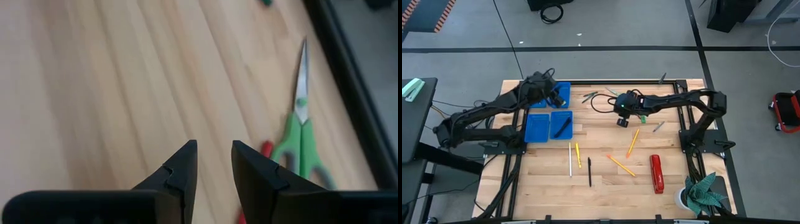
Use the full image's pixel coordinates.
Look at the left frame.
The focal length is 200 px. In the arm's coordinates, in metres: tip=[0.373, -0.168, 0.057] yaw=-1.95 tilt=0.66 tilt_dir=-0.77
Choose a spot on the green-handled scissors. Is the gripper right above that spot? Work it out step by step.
Green-handled scissors: at (301, 134)
Where the gripper would land: (188, 154)
Gap right in the image ≈ 0.113 m
Gap up in the image ≈ 0.020 m
Image right, in the arm's axes = (cos(yaw), sin(yaw)) = (cos(-1.95), sin(-1.95)) = (-0.370, -0.929)
Image up, in the arm's axes = (-sin(yaw), cos(yaw)) = (0.929, -0.370)
Move = gap right × image right + gap up × image up = 0.113 × (-0.370, -0.929) + 0.020 × (0.929, -0.370) = (-0.023, -0.112) m
Target = tip + move = (0.373, -0.168) + (-0.023, -0.112) = (0.350, -0.280) m
Distance to move = √((-0.023)² + (-0.112)²) = 0.114 m
Lined up (within 0.02 m)? 0.114 ≥ 0.02, so no
